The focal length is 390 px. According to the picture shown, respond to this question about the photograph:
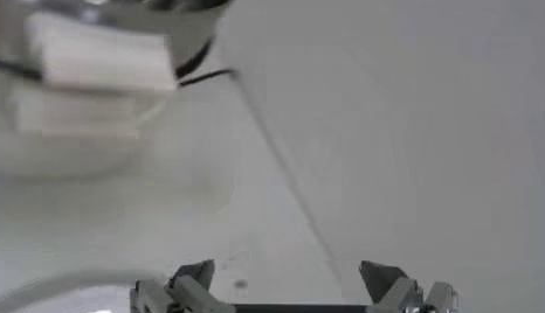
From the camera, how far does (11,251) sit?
12.37 inches

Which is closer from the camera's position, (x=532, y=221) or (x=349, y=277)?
(x=532, y=221)

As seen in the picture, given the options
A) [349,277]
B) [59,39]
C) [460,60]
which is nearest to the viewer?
[59,39]

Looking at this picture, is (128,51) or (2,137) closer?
(128,51)

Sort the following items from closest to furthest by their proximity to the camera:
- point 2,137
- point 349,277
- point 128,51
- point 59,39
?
point 59,39, point 128,51, point 2,137, point 349,277

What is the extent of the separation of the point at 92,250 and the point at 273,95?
365mm

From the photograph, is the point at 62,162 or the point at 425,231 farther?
the point at 425,231

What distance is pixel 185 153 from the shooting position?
0.467m

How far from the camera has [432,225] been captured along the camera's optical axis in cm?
44.7

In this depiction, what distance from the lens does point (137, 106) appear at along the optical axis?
0.369m

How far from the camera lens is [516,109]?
37.3 cm

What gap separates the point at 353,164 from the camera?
52.9 centimetres

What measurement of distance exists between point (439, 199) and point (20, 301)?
41.4 cm

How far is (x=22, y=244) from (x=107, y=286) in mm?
80

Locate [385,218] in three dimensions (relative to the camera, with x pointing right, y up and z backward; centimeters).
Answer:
(14.5, -8.1, -49.5)

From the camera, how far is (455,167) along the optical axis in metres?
0.422

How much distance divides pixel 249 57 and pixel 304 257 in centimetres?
33.3

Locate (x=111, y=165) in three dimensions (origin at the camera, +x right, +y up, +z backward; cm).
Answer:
(-16.9, -1.0, -40.7)

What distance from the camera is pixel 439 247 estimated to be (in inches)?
17.36

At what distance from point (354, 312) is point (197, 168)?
332 millimetres

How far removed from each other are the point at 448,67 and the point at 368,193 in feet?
0.594

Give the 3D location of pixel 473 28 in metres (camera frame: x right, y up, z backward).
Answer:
(0.204, 0.129, -0.401)

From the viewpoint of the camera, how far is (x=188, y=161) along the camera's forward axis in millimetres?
464
